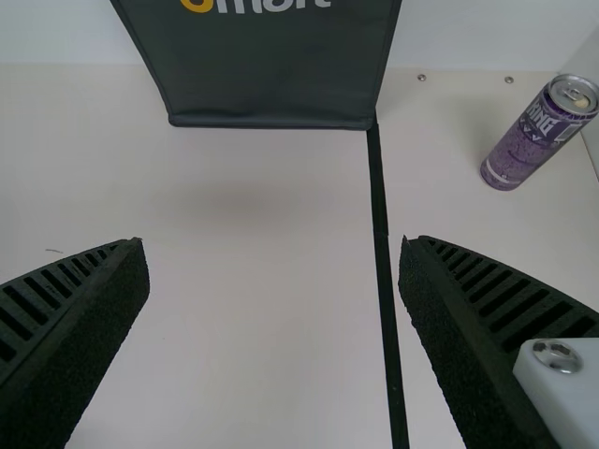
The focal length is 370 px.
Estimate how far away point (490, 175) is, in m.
0.487
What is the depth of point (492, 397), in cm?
6.2
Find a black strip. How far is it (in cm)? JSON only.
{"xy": [377, 206], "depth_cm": 48.9}
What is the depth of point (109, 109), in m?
0.553
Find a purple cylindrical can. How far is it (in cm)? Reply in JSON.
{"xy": [566, 103], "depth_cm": 36.8}
